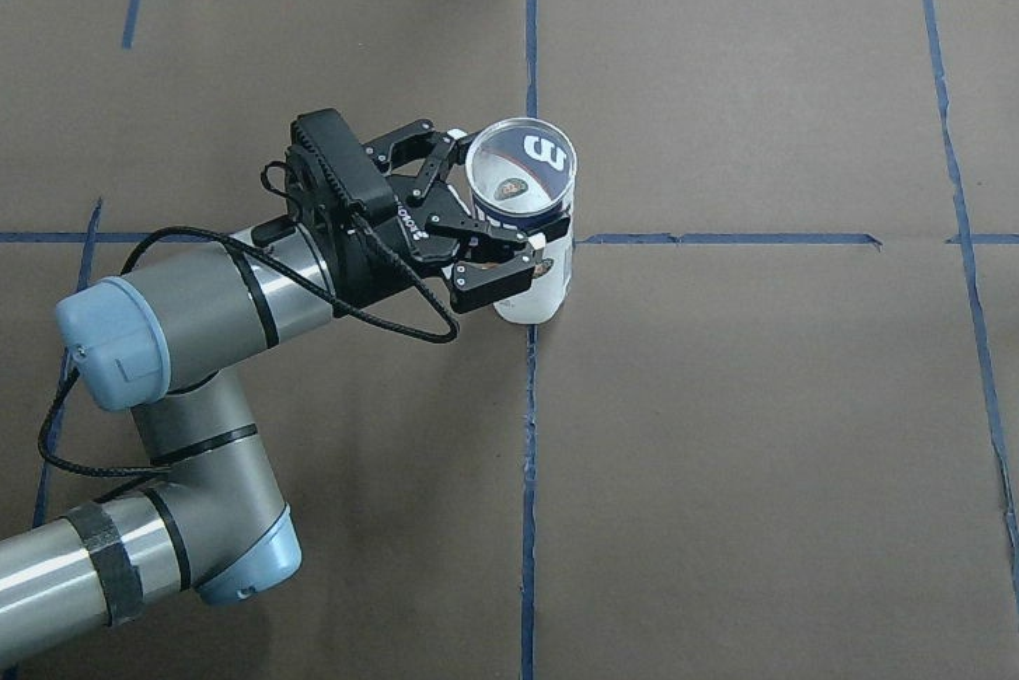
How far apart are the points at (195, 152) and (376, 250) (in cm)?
39.7
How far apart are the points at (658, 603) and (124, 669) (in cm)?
42.0
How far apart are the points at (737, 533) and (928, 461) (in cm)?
17.6
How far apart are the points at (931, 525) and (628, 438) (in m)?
0.26
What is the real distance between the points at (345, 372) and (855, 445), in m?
0.44
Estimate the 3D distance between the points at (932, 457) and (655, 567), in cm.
25.4
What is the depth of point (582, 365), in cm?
85.4
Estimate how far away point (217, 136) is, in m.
0.94
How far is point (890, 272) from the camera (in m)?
0.89
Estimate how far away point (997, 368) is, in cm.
85.4
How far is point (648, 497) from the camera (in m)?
0.82
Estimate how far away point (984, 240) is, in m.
0.90
